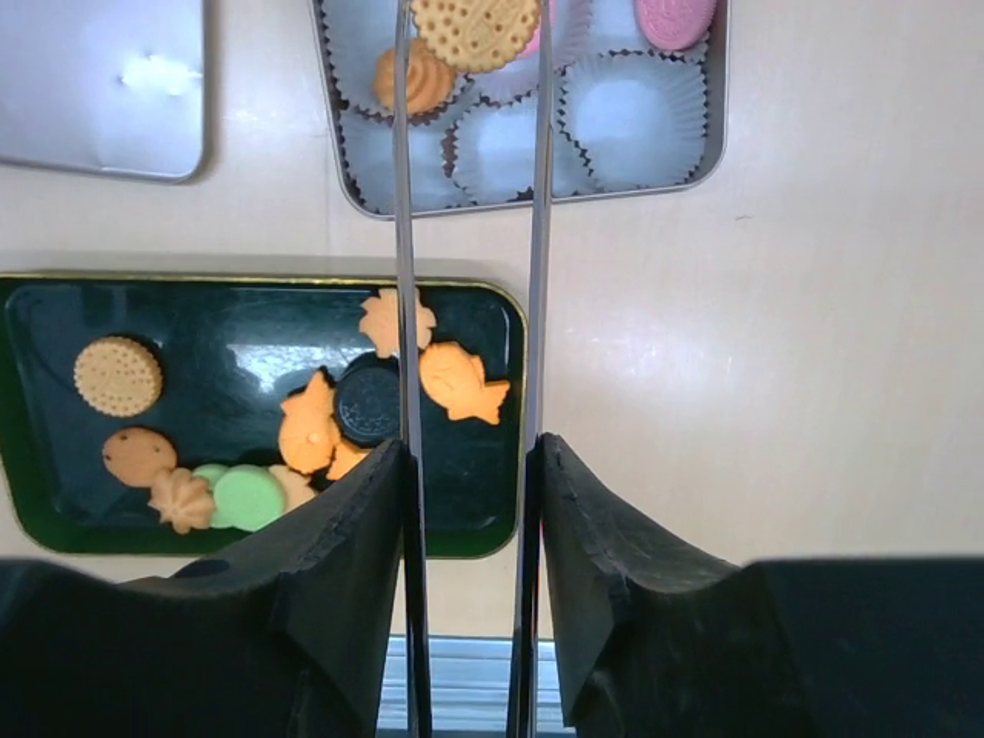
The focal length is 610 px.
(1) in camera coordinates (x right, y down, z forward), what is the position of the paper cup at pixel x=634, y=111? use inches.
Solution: 2.8, -5.2, 11.9
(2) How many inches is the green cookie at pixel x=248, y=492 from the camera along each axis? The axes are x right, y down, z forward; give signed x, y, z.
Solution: -5.9, 2.9, 14.6
